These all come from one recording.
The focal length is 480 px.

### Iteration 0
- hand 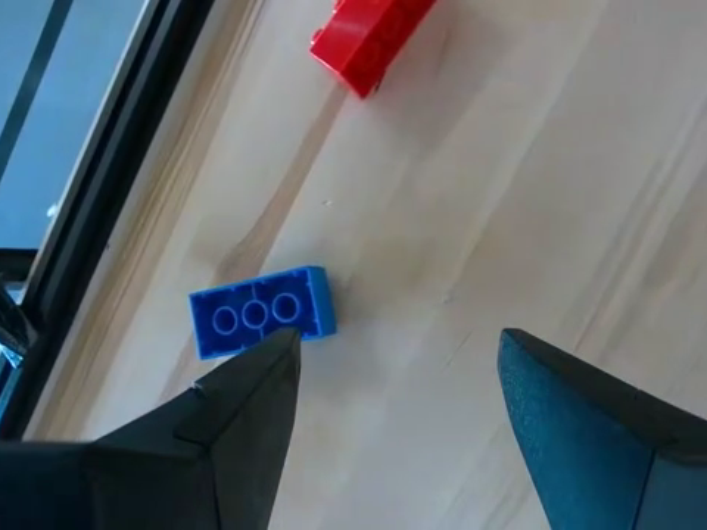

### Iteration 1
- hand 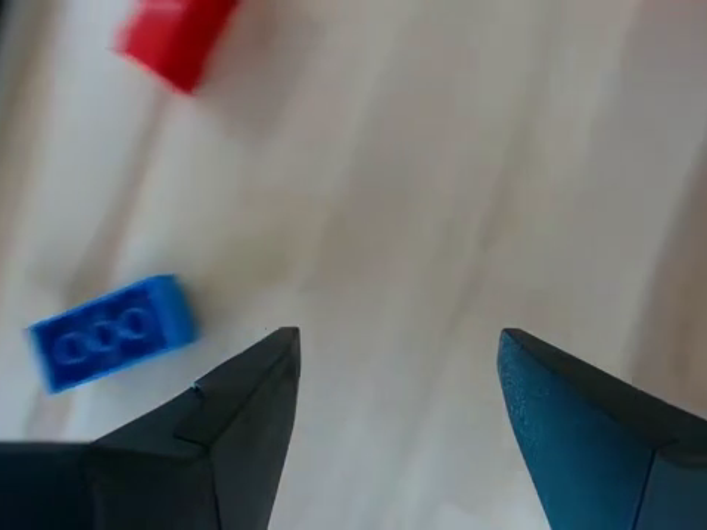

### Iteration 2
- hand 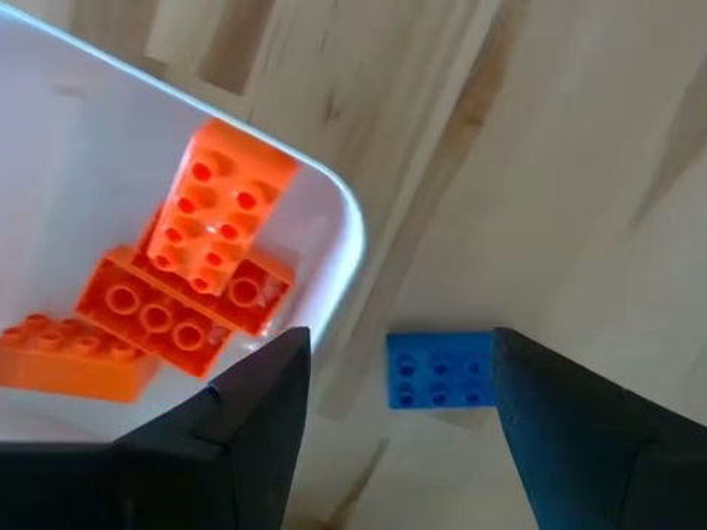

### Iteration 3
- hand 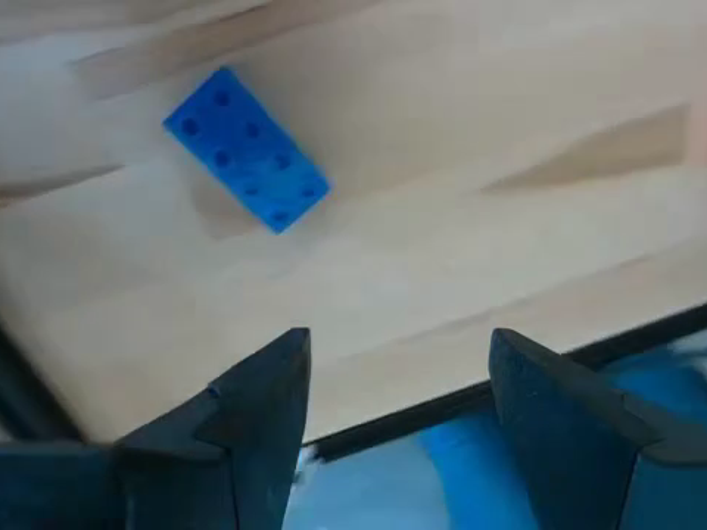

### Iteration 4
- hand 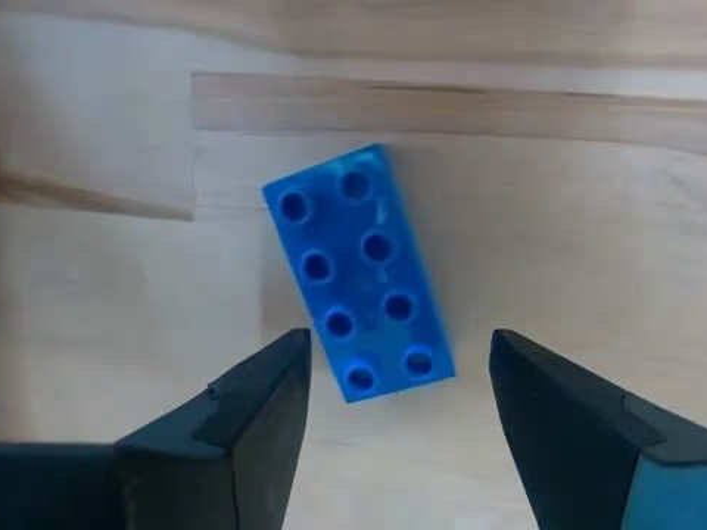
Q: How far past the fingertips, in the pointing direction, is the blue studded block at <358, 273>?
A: 0.016m
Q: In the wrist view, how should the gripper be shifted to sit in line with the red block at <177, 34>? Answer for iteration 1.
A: left 0.085m, up 0.079m
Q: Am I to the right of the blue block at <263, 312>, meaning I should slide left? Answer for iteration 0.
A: yes
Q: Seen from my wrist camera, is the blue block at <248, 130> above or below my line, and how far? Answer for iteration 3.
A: up 0.043m
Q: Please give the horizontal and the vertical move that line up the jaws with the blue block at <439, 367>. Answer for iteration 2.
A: right 0.025m, down 0.065m
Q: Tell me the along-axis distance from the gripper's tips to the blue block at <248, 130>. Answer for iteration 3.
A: 0.094m
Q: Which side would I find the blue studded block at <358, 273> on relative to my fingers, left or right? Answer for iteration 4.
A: left
